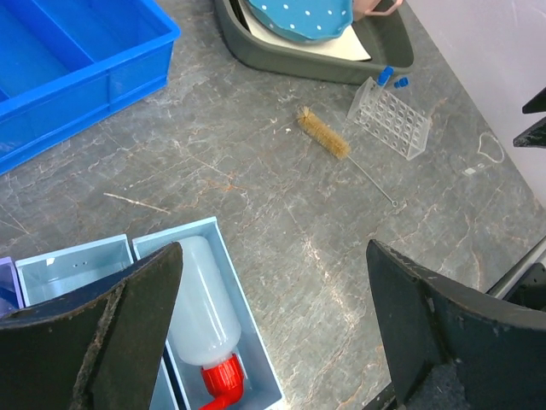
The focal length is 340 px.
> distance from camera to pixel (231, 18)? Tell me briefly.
Roughly 43.0cm from the viewpoint.
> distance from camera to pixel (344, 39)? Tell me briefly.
Roughly 55.4cm from the viewpoint.
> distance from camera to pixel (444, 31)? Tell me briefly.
Roughly 76.4cm from the viewpoint.
